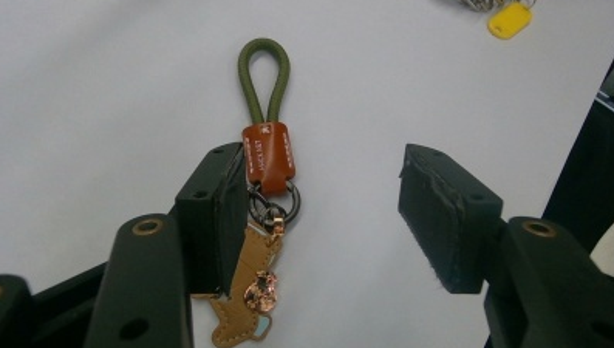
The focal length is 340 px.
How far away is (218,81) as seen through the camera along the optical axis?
0.680 ft

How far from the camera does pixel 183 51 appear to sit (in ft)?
0.693

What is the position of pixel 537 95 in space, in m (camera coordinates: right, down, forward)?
(0.169, -0.058, 0.246)

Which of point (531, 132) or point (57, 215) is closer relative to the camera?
point (57, 215)

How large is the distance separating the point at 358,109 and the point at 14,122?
19.4 centimetres

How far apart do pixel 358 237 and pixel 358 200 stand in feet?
0.070

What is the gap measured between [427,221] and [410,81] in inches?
6.38

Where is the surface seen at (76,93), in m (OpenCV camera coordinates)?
(-0.132, -0.046, 0.189)

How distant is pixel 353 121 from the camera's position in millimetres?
212

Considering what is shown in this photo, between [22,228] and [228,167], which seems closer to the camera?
[228,167]

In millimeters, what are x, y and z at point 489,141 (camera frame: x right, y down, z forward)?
(121, -22, 224)

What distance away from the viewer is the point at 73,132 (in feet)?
0.592

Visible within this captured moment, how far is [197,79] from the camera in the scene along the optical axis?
0.674 ft

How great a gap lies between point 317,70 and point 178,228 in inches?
6.76

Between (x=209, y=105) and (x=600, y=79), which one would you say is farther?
(x=600, y=79)

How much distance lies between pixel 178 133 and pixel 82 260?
0.080 meters

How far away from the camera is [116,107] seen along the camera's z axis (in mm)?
190

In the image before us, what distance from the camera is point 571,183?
292mm

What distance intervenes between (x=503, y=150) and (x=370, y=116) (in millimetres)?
92

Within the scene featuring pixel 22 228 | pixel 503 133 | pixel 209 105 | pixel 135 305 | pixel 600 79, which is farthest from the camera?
pixel 600 79

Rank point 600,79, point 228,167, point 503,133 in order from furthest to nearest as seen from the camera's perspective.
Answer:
1. point 600,79
2. point 503,133
3. point 228,167

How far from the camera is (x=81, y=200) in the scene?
0.552 feet

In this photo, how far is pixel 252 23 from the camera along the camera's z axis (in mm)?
228
